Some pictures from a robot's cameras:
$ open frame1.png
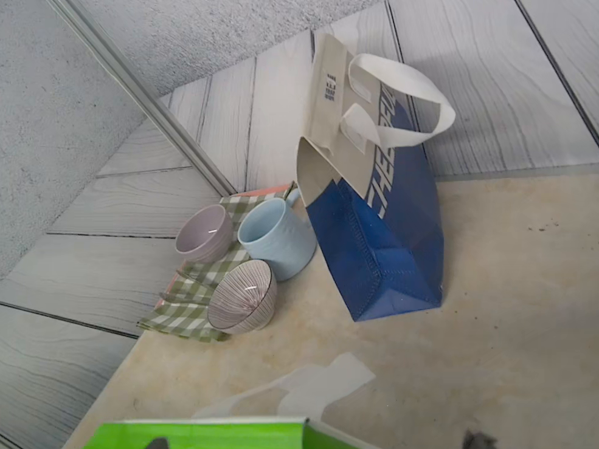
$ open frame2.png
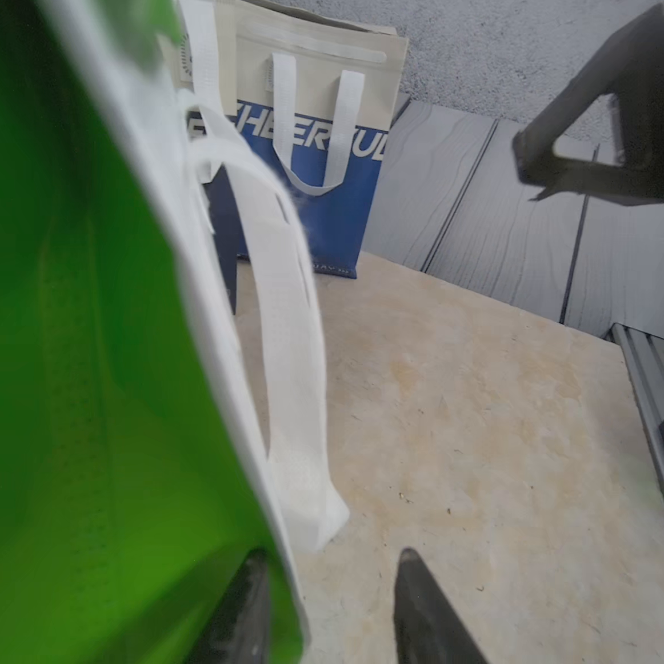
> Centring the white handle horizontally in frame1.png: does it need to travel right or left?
Left.
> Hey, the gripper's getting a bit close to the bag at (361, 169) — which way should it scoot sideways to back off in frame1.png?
Left.
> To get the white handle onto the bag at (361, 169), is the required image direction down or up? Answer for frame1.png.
Down.
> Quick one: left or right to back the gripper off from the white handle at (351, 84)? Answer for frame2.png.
Left.
